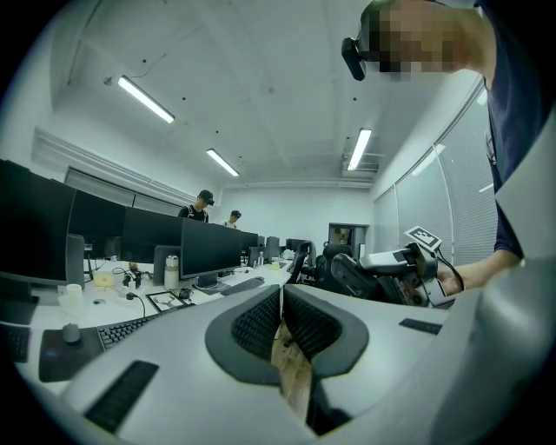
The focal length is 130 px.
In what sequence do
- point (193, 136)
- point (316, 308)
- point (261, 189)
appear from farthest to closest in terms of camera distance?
point (261, 189) → point (193, 136) → point (316, 308)

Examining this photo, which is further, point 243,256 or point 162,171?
point 162,171

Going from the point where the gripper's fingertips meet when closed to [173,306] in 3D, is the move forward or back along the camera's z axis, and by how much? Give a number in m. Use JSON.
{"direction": "forward", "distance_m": 0.338}

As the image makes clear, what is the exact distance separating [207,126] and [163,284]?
3.303 m

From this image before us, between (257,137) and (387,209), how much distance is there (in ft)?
11.387

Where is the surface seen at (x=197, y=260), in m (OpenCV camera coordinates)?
(-0.470, 0.227, 0.670)

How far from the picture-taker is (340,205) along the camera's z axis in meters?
3.641

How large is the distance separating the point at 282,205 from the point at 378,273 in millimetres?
3979

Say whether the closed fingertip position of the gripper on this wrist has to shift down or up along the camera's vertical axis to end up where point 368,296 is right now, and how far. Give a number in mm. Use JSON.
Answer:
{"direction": "down", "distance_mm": 66}

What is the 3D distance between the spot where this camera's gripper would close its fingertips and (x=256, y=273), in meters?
1.388

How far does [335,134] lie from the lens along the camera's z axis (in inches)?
101.76

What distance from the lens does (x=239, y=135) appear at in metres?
2.812

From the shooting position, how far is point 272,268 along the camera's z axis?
1.657m

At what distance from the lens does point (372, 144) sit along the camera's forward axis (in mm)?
2596

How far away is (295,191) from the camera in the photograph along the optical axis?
4.074 meters

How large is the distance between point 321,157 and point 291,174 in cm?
110.5

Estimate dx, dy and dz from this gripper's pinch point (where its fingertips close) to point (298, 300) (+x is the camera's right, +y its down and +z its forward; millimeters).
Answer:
(5, 2, -27)

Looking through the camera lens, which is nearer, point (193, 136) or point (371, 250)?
point (193, 136)

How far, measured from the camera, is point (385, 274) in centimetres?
16.1

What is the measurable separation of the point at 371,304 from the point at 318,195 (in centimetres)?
405.4

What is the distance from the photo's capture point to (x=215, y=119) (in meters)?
2.278

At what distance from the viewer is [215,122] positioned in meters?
2.355

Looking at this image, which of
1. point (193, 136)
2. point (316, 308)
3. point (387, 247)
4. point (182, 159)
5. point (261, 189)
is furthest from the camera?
point (261, 189)

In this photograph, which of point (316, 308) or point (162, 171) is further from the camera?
point (162, 171)

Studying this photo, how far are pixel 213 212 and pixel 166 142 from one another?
2683 mm

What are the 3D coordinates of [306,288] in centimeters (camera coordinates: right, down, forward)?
(2.1, 5.3, 9.5)

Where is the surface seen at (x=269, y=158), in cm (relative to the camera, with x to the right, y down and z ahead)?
(-27.4, -184.1, 363.1)
